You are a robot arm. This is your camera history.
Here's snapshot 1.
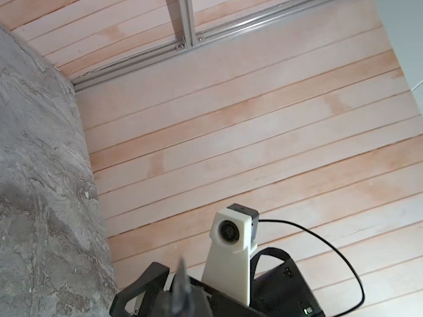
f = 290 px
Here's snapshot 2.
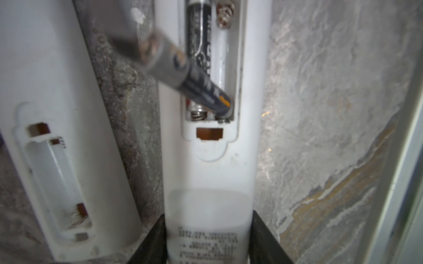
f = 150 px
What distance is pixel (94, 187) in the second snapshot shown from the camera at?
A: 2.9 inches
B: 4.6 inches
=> A
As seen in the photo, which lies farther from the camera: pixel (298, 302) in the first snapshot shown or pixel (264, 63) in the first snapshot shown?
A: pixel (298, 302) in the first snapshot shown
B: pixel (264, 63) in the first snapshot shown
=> B
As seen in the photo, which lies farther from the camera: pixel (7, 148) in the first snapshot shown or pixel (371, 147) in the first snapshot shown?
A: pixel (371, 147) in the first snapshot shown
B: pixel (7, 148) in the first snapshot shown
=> A
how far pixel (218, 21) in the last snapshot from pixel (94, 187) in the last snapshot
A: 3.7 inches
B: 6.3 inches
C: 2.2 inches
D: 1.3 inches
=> A
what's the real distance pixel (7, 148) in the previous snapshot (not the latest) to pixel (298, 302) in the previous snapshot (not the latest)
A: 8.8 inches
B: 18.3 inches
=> B
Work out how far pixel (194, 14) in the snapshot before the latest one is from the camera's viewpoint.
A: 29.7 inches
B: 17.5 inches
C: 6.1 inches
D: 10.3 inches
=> A
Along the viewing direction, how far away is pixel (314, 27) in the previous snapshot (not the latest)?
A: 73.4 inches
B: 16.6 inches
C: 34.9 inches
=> C
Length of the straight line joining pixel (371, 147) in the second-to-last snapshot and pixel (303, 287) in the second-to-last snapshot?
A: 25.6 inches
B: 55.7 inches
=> A
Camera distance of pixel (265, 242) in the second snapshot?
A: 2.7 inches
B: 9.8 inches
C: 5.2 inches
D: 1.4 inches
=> A
